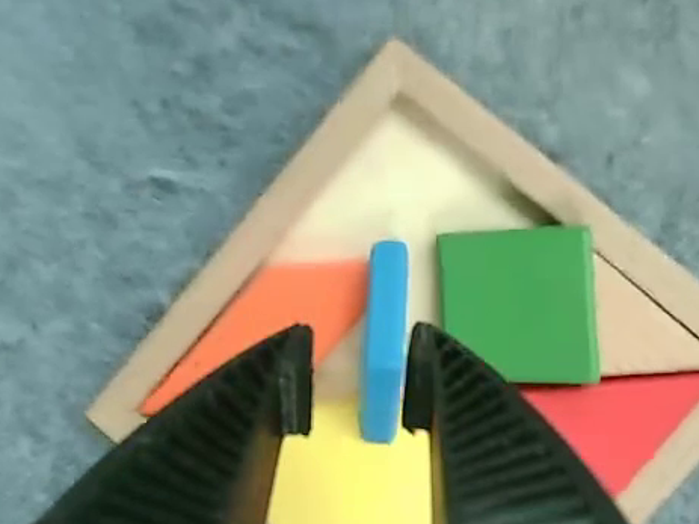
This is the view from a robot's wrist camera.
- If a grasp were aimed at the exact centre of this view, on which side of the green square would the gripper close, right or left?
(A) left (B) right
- (A) left
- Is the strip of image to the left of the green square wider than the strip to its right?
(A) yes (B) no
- (A) yes
